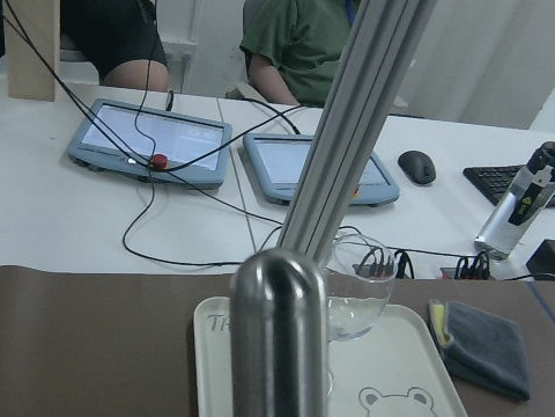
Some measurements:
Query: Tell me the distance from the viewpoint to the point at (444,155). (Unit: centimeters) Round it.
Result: 136 cm
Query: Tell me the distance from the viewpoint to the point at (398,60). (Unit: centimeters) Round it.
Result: 53 cm
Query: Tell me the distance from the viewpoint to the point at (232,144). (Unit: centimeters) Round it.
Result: 117 cm
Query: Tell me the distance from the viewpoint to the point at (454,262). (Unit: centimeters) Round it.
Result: 103 cm
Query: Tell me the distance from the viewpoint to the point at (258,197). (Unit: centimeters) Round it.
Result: 105 cm
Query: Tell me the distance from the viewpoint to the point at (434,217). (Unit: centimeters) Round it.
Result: 114 cm
